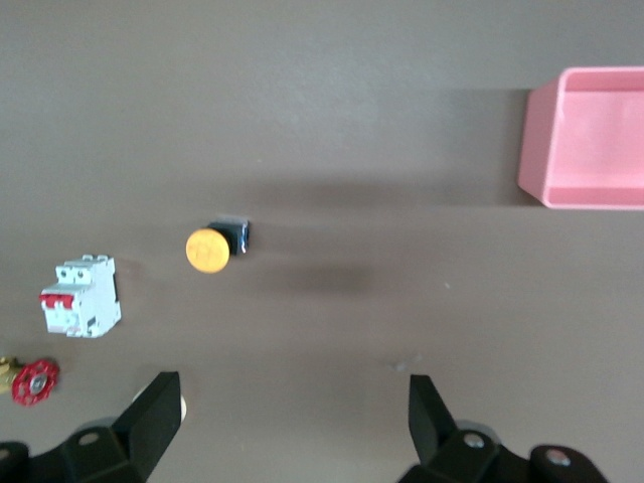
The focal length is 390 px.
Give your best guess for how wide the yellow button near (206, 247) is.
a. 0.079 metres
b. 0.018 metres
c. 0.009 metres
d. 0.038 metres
d

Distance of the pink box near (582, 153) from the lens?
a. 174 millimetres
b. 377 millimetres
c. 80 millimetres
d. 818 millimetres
b

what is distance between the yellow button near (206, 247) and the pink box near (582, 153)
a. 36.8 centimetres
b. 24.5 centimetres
a

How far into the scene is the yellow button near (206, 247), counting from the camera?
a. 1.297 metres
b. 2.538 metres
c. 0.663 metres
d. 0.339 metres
d

